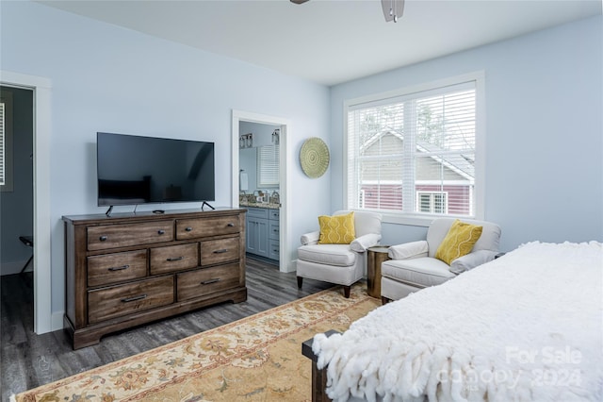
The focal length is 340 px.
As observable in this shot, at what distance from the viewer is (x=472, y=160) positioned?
3740mm

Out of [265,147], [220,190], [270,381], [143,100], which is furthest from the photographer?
[265,147]

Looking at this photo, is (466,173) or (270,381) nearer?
(270,381)

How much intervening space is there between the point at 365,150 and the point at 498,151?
1720 mm

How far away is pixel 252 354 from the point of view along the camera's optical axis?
97.0 inches

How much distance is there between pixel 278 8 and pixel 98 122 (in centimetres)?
188

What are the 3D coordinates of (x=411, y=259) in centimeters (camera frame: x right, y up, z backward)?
(110, -59, -339)

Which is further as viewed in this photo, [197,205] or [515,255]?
[197,205]

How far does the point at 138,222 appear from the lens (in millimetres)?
2855

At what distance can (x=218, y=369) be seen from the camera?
88.9 inches

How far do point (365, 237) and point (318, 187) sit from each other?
4.40 feet

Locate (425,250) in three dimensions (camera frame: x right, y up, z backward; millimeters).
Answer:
(1345, -537, -3682)

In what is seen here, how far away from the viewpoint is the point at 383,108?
4512 mm

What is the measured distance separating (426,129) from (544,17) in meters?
1.49

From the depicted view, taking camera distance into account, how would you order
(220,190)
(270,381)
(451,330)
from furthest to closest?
(220,190) → (270,381) → (451,330)

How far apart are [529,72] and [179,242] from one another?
3713mm

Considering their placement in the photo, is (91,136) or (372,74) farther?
(372,74)

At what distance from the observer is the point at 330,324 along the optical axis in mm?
3018

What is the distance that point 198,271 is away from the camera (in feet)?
10.7

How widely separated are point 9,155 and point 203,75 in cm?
318

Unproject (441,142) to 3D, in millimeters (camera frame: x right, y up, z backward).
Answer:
(1634, 677, -3963)

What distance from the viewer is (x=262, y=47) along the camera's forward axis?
3.65 m

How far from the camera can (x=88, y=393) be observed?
2018 mm
